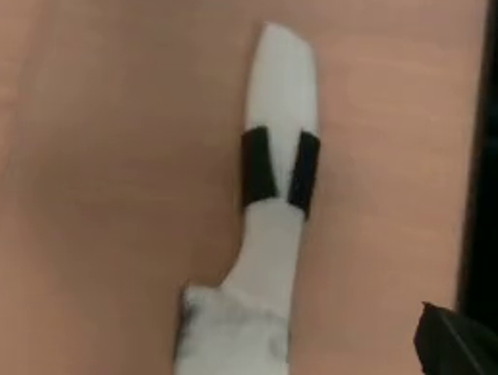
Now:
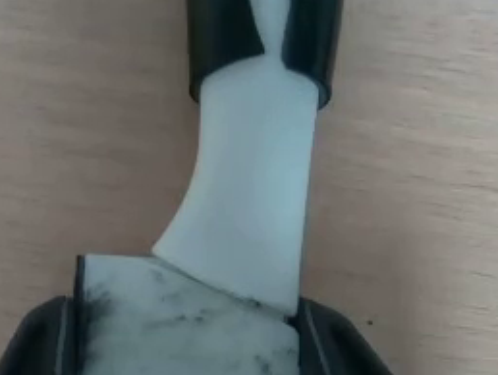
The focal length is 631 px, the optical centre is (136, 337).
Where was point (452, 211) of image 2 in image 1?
[361, 274]
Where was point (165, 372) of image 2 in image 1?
[219, 340]
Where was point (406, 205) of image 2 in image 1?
[338, 270]
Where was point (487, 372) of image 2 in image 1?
[377, 354]
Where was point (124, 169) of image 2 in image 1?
[198, 246]
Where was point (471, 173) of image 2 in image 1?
[371, 255]
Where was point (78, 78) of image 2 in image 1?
[176, 200]
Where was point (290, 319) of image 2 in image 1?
[278, 320]
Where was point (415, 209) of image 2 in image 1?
[343, 272]
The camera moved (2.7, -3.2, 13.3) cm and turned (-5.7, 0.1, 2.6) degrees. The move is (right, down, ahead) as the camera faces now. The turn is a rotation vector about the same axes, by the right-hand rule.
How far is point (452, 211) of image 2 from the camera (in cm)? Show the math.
In image 1: (361, 274)
Lens distortion: small
With the camera's turn undone = (361, 274) rotated by (5.7, -0.1, -2.6) degrees = (359, 199)
Shift in x = 359 - 452 = -93 px
Pixels from centre = 359 - 136 = 223 px
Depth = (focal length × move right - pixels from centre × move ahead) / shift = (631 × 2.7 - 223 × 13.3) / (-93) = (1703.7 - 2965.9) / (-93) = -1262.2 / (-93) = 13.6 cm
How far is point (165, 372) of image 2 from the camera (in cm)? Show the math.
In image 1: (219, 340)
Lens distortion: small
With the camera's turn undone = (219, 340) rotated by (5.7, -0.1, -2.6) degrees = (217, 273)
Shift in y = 273 - 372 = -99 px
Pixels from centre = 273 - 337 = -64 px
Depth = (focal length × move down - pixels from centre × move ahead) / shift = (631 × (-3.2) - (-64) × 13.3) / (-99) = (-2019.2 - (-851.2)) / (-99) = -1168 / (-99) = 11.8 cm
